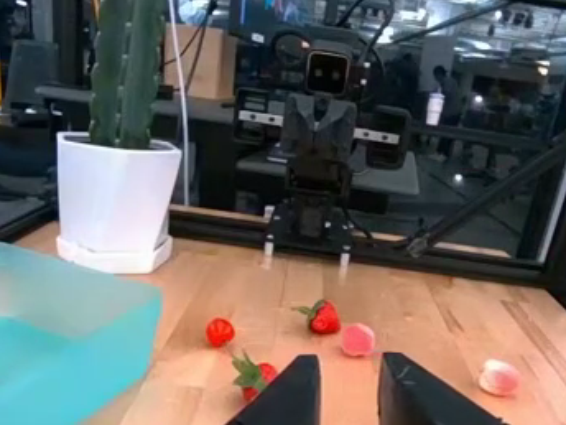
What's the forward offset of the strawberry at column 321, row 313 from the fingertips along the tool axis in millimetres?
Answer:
396 mm
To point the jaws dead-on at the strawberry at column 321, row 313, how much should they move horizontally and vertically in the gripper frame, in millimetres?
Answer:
right by 7 mm, down by 153 mm
